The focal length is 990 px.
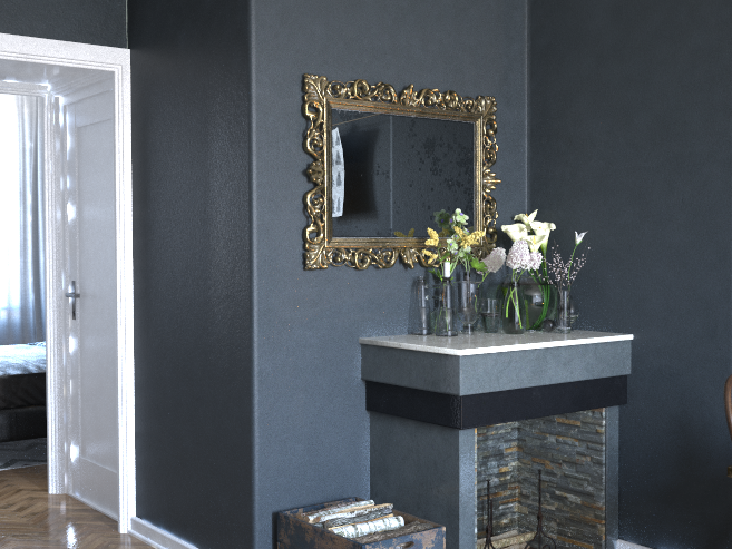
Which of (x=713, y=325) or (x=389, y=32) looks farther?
(x=389, y=32)

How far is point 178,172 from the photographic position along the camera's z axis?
425 cm

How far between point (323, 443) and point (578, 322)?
130cm

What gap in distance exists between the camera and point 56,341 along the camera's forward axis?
540cm

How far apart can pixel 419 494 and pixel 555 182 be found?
1587 mm

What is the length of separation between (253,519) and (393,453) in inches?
24.4

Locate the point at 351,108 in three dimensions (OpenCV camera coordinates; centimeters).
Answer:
(-6, -67, 401)

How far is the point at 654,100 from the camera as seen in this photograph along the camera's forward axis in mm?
4085

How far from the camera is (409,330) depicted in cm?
425

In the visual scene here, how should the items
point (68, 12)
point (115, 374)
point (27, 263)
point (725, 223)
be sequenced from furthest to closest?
point (27, 263)
point (115, 374)
point (68, 12)
point (725, 223)

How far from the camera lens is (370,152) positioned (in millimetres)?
4074

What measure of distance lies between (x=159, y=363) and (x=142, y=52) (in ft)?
4.65

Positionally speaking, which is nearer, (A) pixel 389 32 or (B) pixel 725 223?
(B) pixel 725 223

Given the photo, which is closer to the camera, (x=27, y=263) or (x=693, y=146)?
(x=693, y=146)

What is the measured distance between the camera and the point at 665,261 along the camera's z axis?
406 cm

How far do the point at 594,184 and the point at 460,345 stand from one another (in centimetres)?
110

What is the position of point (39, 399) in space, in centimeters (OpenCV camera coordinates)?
(-207, 79, 628)

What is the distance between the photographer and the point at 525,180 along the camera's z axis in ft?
15.3

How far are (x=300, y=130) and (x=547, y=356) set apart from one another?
132cm

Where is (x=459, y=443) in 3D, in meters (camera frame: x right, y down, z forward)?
(0.35, 0.63, 3.69)

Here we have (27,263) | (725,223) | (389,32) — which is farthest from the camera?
(27,263)

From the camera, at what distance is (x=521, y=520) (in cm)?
459

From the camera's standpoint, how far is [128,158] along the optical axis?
4627 mm
